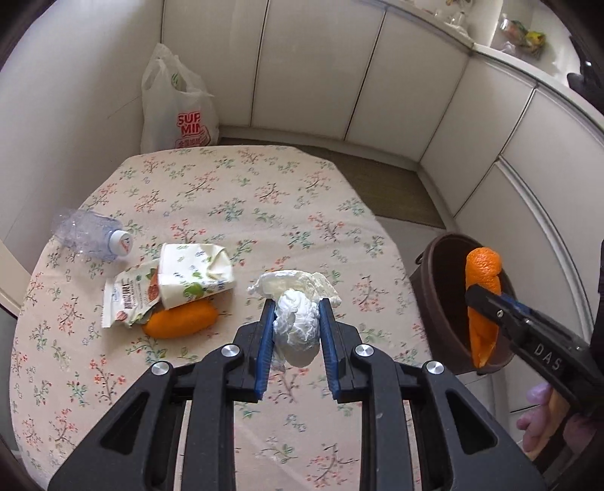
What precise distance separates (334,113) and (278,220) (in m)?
0.72

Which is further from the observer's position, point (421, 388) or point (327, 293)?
point (327, 293)

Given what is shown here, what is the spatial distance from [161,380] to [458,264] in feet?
1.67

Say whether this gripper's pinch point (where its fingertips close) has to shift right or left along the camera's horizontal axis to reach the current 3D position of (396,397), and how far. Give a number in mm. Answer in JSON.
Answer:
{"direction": "right", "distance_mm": 29}

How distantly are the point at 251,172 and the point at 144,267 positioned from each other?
0.25m

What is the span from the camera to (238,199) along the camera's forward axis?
0.34 metres

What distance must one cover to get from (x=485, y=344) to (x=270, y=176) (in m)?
0.39

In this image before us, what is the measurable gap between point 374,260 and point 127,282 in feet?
1.09

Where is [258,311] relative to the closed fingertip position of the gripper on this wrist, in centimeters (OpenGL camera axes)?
(-4.3, -3.3, -12.0)

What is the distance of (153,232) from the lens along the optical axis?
283 millimetres

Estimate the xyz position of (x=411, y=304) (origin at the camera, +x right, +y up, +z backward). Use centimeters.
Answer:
(15.7, -7.5, -28.9)

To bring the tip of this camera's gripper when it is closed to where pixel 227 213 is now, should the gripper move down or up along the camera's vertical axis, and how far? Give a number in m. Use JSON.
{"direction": "up", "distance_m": 0.088}

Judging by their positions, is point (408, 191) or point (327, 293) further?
point (408, 191)

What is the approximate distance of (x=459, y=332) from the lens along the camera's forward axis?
1.388 ft

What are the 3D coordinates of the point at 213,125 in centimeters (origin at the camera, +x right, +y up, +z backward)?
(-32.0, 47.3, -75.8)

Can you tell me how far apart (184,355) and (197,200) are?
22.7cm

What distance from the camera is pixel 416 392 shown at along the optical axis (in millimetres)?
61

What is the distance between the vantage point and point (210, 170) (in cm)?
38.0

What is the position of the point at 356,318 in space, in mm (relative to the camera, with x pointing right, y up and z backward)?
(71, -82, -265)

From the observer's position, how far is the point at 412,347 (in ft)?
0.82

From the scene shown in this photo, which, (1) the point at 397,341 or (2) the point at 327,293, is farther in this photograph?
(1) the point at 397,341

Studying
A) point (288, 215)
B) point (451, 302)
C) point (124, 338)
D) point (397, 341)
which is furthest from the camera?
point (451, 302)

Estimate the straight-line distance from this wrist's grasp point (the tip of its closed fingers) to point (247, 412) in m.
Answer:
0.14

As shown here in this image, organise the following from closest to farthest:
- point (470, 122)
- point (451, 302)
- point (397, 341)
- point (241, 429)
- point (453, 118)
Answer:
point (241, 429) → point (397, 341) → point (451, 302) → point (470, 122) → point (453, 118)

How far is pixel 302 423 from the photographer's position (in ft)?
0.60

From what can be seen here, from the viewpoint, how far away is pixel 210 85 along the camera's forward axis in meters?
0.69

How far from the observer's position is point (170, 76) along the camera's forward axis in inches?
19.70
